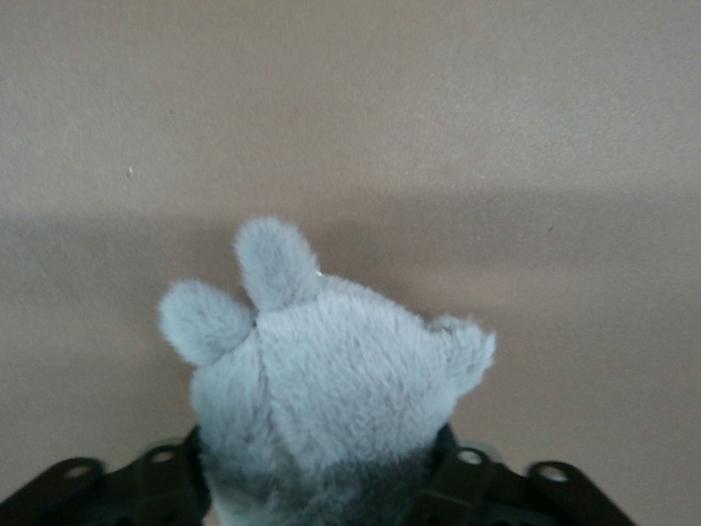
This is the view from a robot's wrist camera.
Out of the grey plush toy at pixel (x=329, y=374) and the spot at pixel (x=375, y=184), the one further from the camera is the spot at pixel (x=375, y=184).
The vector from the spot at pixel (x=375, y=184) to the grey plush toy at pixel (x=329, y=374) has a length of 7.1cm.
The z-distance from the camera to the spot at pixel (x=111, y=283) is 15.1cm.
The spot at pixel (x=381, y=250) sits 15.7cm from the camera.
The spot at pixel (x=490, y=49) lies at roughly 14.9cm from the camera.
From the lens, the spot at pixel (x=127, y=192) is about 14.6cm away.
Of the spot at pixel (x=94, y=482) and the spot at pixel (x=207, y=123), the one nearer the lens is the spot at pixel (x=94, y=482).
